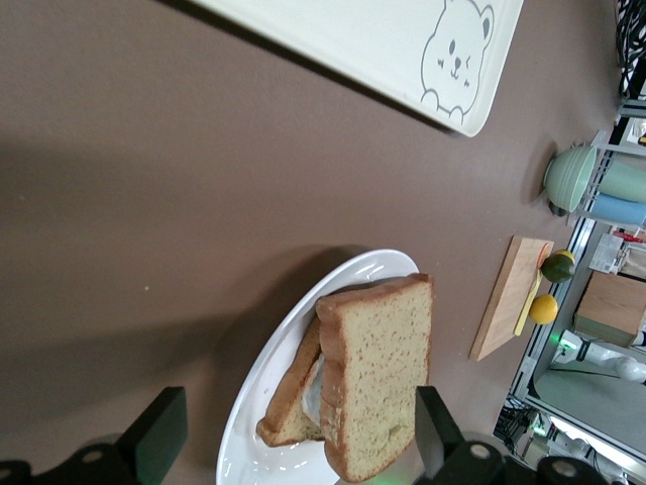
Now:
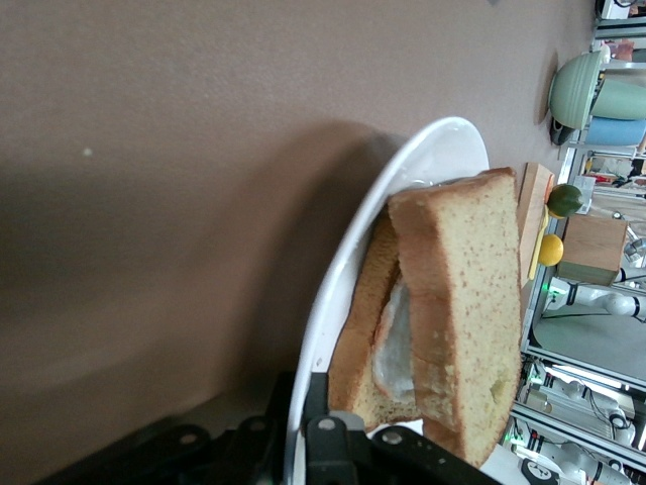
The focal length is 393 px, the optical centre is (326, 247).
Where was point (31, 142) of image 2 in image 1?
[125, 287]
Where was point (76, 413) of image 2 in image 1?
[121, 402]
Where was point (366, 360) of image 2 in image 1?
[297, 395]
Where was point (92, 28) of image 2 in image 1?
[157, 238]
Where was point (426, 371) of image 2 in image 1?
[326, 409]
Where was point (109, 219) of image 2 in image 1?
[151, 315]
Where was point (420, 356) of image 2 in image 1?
[324, 398]
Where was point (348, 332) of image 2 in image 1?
[289, 375]
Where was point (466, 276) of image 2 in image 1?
[364, 353]
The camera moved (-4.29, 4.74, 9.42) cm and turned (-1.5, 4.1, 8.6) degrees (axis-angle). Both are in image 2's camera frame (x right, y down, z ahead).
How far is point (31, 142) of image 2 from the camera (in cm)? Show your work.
Match in image 1: (125, 287)
Lens distortion: small
Without the rotation = (125, 287) rotated by (1.5, -4.1, -8.6) degrees = (97, 311)
Parallax in y = 311 − 142 = 169 px
Pixels from centre = 311 − 247 = 64 px
Depth = (focal length × move down − pixels from centre × move ahead) ÷ parallax = (393 × 4.74 − 64 × 9.42) ÷ 169 = (1862.82 − 602.88) ÷ 169 = 1259.94 ÷ 169 = 7.5 cm
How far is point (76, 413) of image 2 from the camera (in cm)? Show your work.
Match in image 1: (121, 402)
Lens distortion: small
Without the rotation = (121, 402) rotated by (1.5, -4.1, -8.6) degrees = (112, 428)
Parallax in x = 112 − 76 = 36 px
Pixels from centre = 112 − 326 = -214 px
Depth = (focal length × move right − pixels from centre × move ahead) ÷ parallax = (393 × (-4.29) − (-214) × 9.42) ÷ 36 = (-1685.97 − (-2015.88)) ÷ 36 = 329.91 ÷ 36 = 9.2 cm
